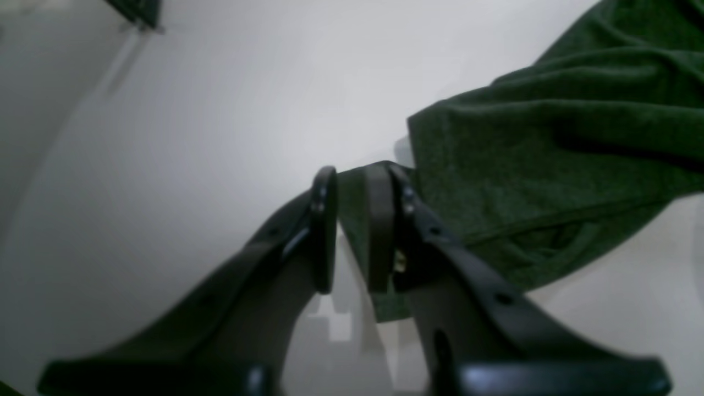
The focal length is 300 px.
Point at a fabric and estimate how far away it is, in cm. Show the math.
Pixel: (558, 153)
Edges: (538, 60), (639, 228)
Span in the image = √((639 - 538)² + (228 - 60)²) = 196 px
Actual span ≈ 10.1 cm
Distance = focal length × actual span / span in the image = 300 × 10.1 / 196 = 15.5 cm
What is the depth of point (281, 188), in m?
0.192
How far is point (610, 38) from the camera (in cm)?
16.1
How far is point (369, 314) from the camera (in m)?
0.174
